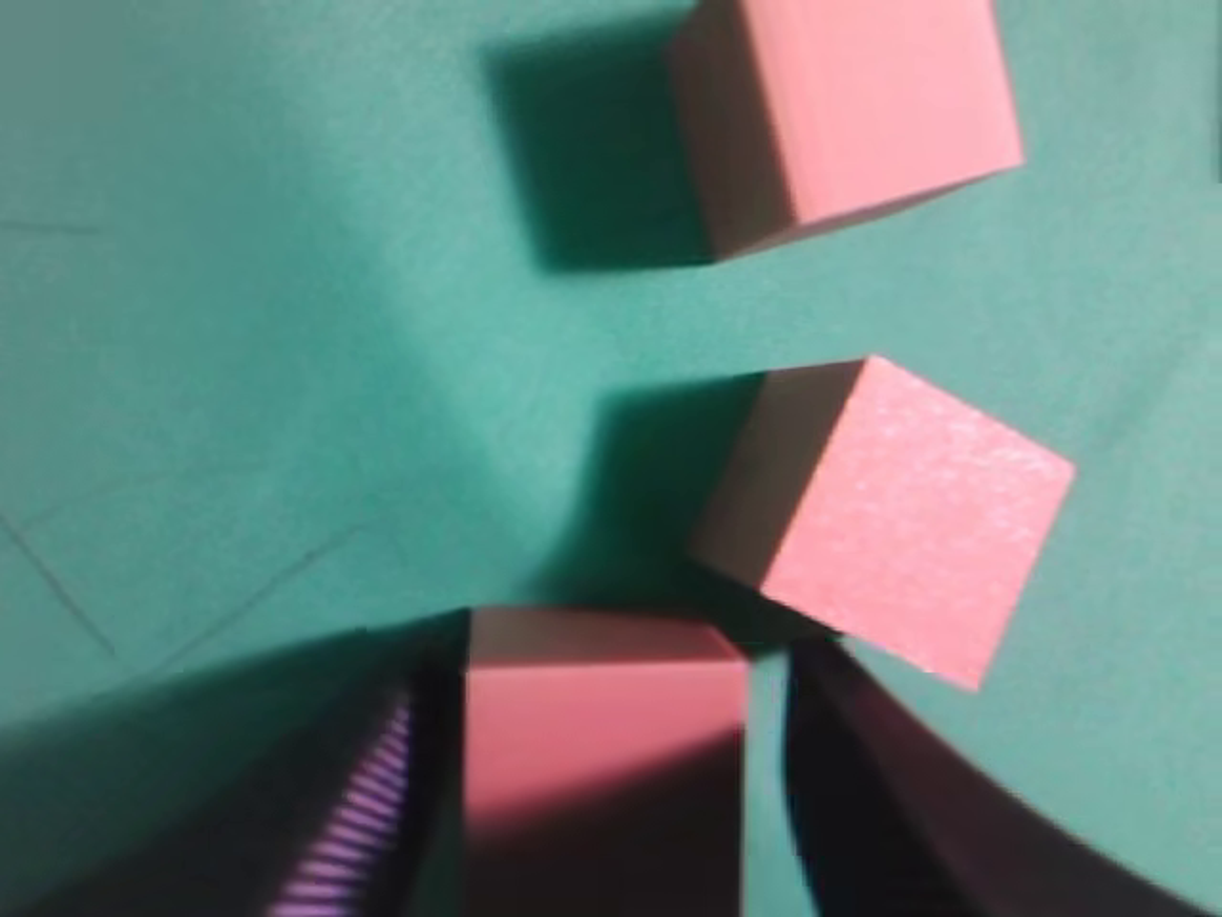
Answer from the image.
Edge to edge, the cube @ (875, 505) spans 4.0 cm.
